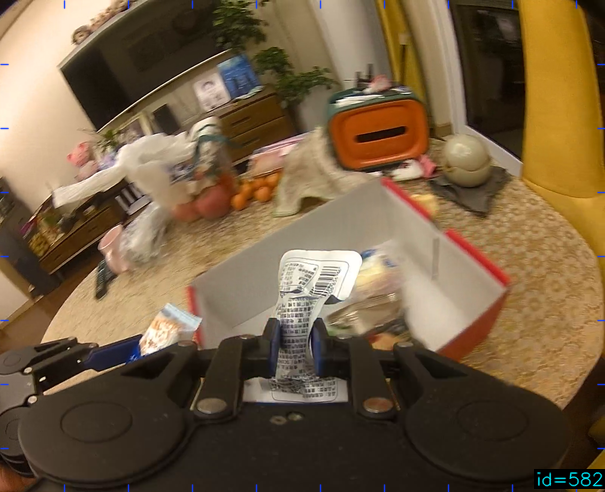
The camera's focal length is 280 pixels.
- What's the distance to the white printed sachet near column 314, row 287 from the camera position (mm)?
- 146 mm
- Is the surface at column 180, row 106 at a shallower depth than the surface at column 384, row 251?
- No
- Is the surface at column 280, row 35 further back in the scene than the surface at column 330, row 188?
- Yes
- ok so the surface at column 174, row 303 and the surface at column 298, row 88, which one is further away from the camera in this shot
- The surface at column 298, row 88
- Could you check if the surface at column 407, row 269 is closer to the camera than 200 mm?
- No
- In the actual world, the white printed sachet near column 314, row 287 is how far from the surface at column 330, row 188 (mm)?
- 395 mm
